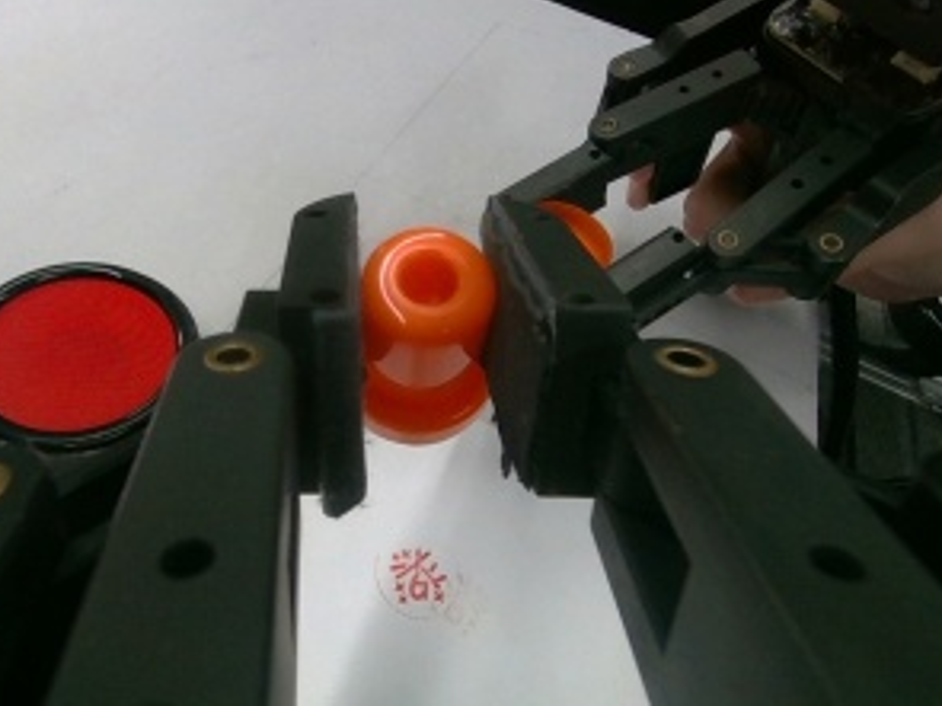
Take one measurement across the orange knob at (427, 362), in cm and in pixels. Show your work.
Real size ≈ 3.3 cm
Opposite edges: (427, 228), (427, 442)
Size in pixels = 442 - 228 = 214 px
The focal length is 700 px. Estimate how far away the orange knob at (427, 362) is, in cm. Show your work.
Distance from the camera = focal length · real size / size in pixels = 700 · 3.3 / 214 = 10.8 cm
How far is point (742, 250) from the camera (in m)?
0.164
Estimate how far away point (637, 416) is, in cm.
7.3
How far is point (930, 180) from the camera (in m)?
0.164
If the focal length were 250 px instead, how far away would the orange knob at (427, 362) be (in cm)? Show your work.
Distance from the camera = focal length · real size / size in pixels = 250 · 3.3 / 214 = 3.9 cm
